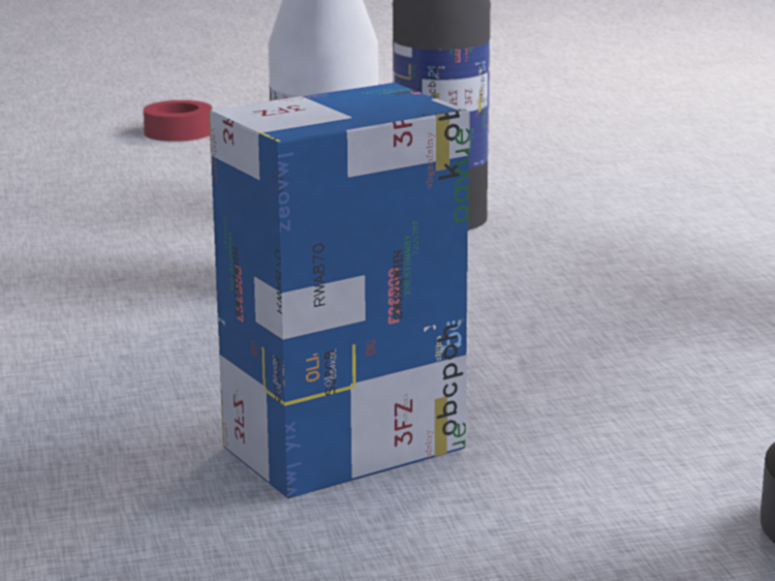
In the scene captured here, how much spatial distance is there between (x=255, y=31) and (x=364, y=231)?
0.949m

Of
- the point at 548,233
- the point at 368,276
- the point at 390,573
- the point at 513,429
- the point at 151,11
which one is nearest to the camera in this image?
the point at 390,573

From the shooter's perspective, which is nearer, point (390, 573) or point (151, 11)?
point (390, 573)

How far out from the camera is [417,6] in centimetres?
102.7

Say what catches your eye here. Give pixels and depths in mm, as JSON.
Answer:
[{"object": "box", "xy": [341, 282], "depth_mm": 719}]

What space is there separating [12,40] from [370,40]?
0.757 m

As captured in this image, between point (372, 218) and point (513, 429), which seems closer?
point (372, 218)

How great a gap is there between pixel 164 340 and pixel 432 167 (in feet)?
0.787

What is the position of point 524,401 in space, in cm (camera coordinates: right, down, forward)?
(6.6, 5.3, 83.3)

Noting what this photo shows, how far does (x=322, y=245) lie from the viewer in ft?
2.325

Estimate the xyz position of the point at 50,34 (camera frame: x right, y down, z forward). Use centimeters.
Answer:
(-31.6, -24.0, 162.6)

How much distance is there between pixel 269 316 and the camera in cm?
71.8

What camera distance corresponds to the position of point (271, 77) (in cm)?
94.0

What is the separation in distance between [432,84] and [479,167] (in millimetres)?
63

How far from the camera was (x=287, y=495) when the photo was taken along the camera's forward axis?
737 mm

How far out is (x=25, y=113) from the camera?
135.0cm

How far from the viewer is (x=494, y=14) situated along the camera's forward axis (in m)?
1.705

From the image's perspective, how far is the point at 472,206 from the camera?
3.518 ft
